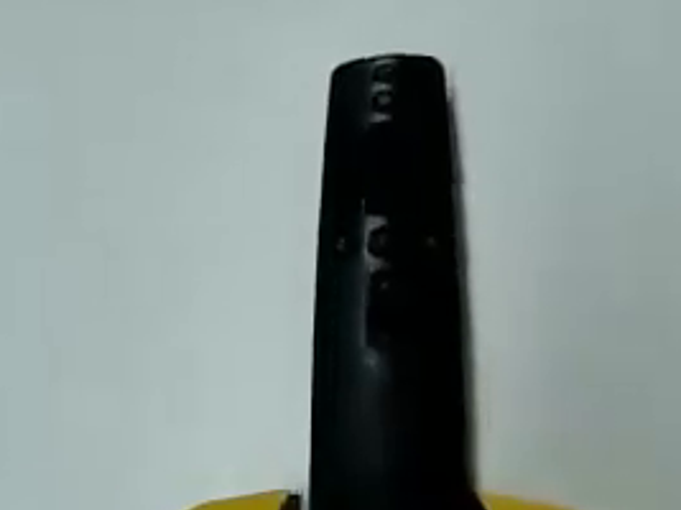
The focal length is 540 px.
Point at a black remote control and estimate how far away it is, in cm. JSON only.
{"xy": [391, 470], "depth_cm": 11.5}
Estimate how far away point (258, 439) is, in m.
0.136
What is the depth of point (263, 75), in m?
0.191
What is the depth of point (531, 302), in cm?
14.7
